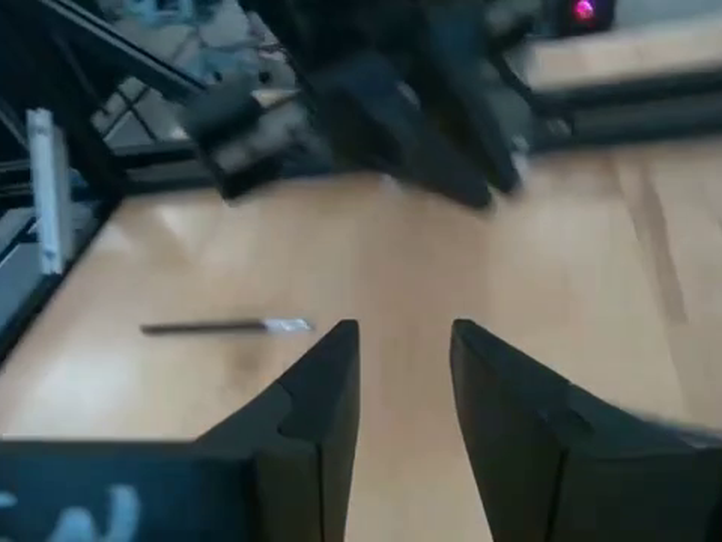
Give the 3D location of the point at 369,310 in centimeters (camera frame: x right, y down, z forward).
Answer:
(0.6, 2.9, 35.3)

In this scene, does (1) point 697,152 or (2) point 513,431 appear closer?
(2) point 513,431

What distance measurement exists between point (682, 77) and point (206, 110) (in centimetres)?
44.1

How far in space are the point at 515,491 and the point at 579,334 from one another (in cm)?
25.4

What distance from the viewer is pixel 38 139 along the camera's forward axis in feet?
1.490

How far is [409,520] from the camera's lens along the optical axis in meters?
0.248

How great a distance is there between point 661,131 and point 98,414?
497 mm

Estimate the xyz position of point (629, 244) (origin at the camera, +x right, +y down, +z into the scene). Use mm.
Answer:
(190, -19, 346)

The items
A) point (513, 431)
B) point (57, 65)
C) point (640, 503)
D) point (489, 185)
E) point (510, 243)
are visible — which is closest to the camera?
point (640, 503)

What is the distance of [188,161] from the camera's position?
0.537 m

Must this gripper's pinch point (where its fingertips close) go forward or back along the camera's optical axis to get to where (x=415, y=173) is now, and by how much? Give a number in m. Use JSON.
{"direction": "forward", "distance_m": 0.108}

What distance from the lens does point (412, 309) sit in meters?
0.344

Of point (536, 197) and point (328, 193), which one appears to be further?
point (328, 193)

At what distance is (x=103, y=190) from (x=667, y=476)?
581 millimetres

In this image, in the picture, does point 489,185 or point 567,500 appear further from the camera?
point 489,185

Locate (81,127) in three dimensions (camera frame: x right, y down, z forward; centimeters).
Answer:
(-27.6, -14.2, 47.6)

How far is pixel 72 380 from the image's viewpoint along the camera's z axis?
1.196 ft

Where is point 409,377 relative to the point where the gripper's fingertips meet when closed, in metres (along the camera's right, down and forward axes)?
(0.021, 0.048, 0.198)

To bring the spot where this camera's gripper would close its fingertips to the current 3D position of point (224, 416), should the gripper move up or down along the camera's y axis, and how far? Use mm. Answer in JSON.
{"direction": "down", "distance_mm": 75}

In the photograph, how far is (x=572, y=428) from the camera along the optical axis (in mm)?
64

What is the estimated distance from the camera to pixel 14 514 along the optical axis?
3.5 cm

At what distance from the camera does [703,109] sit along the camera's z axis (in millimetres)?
412

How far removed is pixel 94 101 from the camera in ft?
1.570

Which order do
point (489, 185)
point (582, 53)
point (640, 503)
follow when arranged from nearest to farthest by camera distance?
point (640, 503) → point (489, 185) → point (582, 53)

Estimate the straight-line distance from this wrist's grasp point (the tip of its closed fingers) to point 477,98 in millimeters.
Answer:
138

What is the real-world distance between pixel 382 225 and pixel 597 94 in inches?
9.38

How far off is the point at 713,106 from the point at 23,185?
0.693 meters
